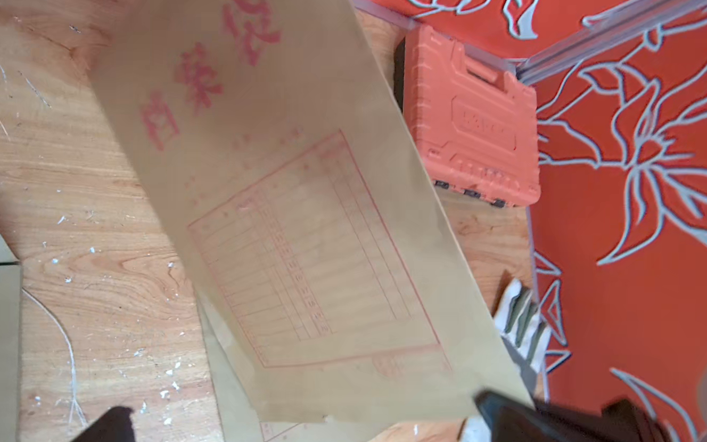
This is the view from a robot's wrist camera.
Give the depth of pixel (674, 233) relative to the camera.
a. 594 mm b. 342 mm c. 1031 mm d. 1790 mm
a.

How far away does pixel (377, 227) sit from the point where this was shot?
a. 206 mm b. 423 mm
a.

Depth reading at pixel (395, 338)?
a. 117 mm b. 60 mm c. 230 mm d. 30 mm
c.

100 mm — is pixel (89, 30) closer than that to the camera?
a. No b. Yes
a.

I need to know which of pixel (69, 368) and pixel (498, 5) is farther from the camera.
a. pixel (498, 5) b. pixel (69, 368)
a.

How far off is pixel (695, 7) from whoever took this picture?
a. 583 mm b. 355 mm c. 1569 mm d. 956 mm
a.

